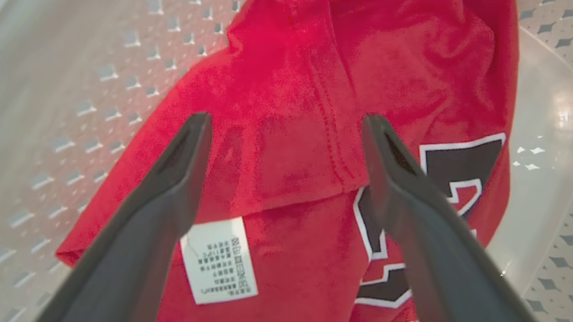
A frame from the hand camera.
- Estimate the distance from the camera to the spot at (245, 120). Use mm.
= 168
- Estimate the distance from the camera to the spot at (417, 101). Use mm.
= 185
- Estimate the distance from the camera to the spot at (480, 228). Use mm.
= 201
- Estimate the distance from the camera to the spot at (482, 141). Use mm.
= 195
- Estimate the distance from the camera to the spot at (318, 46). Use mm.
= 171
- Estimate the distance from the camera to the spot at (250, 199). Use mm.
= 164
